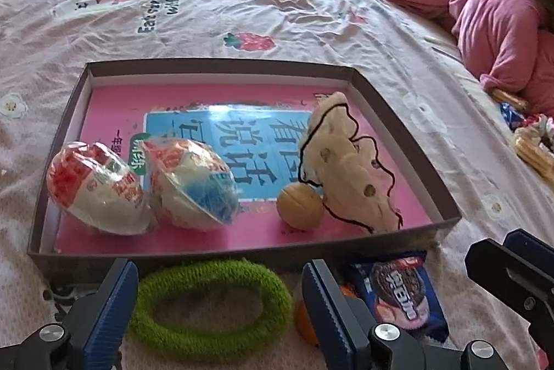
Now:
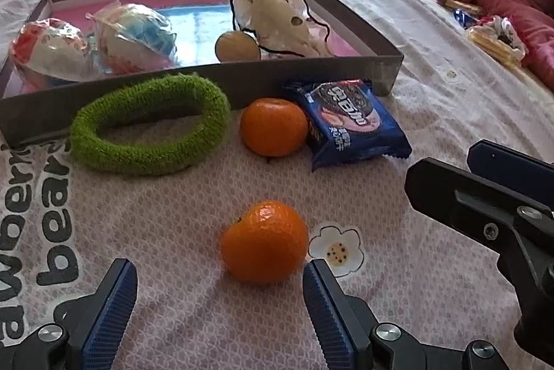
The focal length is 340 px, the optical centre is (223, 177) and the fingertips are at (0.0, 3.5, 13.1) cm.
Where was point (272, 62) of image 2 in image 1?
[338, 240]
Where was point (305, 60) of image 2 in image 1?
[370, 237]
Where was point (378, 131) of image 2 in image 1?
[424, 325]
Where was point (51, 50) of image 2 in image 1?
[100, 203]
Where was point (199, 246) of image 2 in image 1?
out of view
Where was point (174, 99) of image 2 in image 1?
[236, 290]
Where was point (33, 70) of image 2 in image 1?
[78, 217]
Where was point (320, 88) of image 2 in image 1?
[380, 273]
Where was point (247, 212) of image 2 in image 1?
out of view
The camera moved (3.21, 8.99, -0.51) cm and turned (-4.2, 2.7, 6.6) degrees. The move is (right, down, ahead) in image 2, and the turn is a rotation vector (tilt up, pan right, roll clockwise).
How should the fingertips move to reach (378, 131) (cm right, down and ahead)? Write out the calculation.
Match in image 1: (424, 325)
Lens distortion: too large to triangulate
Depth by eye ≈ 18.2 cm
Right of the camera ≈ 9.0 cm
Down from the camera ≈ -2.7 cm
From the fingertips = (right, down, depth) - fingertips = (9.0, -2.7, 18.2) - (0.0, 3.5, 13.1) = (9.0, -6.2, 5.1) cm
Would the fingertips close on that exact spot? no
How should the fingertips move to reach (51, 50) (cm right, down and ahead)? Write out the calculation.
Match in image 1: (100, 203)
Lens distortion: too large to triangulate
Depth by eye ≈ 18.7 cm
Right of the camera ≈ -11.0 cm
Down from the camera ≈ -8.2 cm
From the fingertips = (right, down, depth) - fingertips = (-11.0, -8.2, 18.7) - (0.0, 3.5, 13.1) = (-11.0, -11.7, 5.6) cm
Would the fingertips close on that exact spot? no
